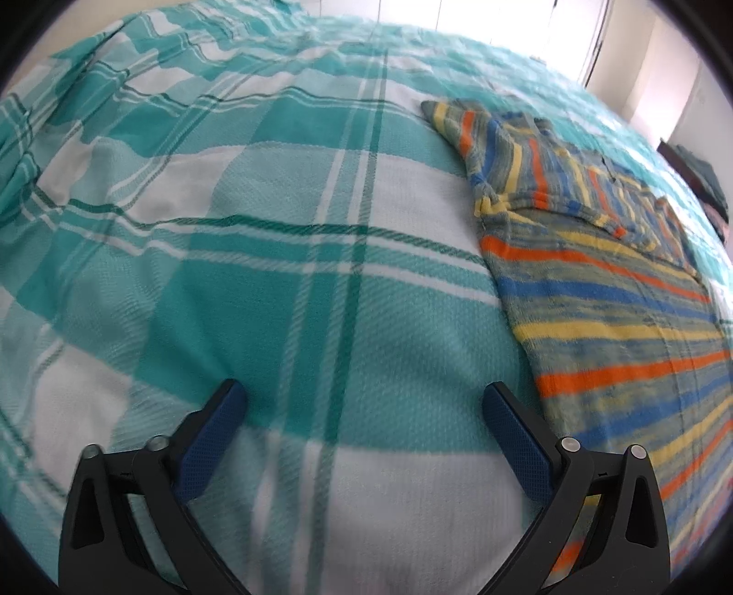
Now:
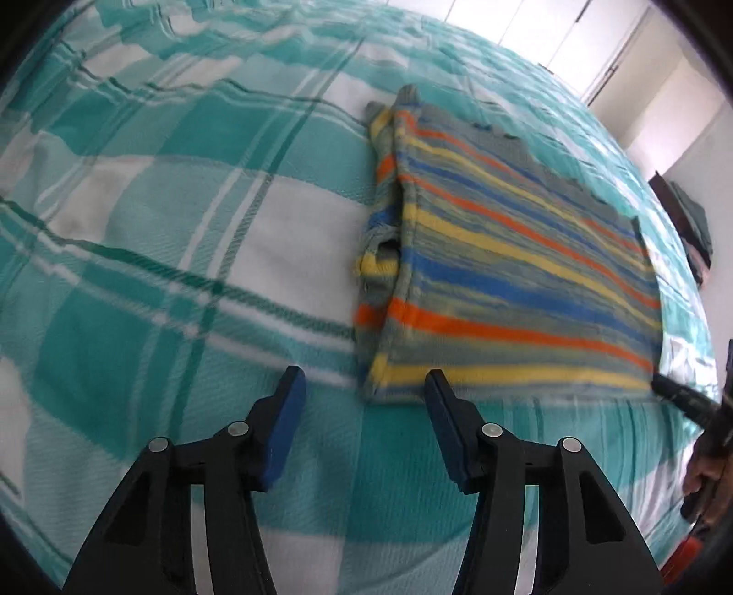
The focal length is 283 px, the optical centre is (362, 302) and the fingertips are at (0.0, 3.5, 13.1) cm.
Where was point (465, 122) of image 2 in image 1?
[499, 112]
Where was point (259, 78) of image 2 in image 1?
[320, 87]
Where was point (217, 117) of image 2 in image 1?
[300, 114]
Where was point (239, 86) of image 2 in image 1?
[307, 92]
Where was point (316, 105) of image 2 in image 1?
[383, 104]
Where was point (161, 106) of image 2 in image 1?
[231, 111]
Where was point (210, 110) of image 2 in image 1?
[291, 109]
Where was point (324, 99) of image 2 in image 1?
[387, 100]
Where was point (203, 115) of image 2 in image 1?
[285, 113]
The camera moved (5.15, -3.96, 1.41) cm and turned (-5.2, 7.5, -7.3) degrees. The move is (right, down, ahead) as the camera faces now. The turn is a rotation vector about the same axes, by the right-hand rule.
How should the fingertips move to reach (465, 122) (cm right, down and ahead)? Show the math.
In image 1: (499, 112)
Lens distortion: too large to triangulate
Estimated depth: about 22.7 cm
Right of the camera: about 10.2 cm
Down from the camera: about -18.0 cm
Offset = (right, down, depth) - fingertips = (10.2, -18.0, 22.7) - (0.0, 3.5, 13.1) = (10.2, -21.5, 9.6) cm
Between the fingers? no
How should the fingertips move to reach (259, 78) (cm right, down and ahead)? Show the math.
In image 1: (320, 87)
Lens distortion: too large to triangulate
Estimated depth: about 17.9 cm
Right of the camera: about -9.2 cm
Down from the camera: about -19.8 cm
Offset = (right, down, depth) - fingertips = (-9.2, -19.8, 17.9) - (0.0, 3.5, 13.1) = (-9.2, -23.3, 4.8) cm
Between the fingers? no
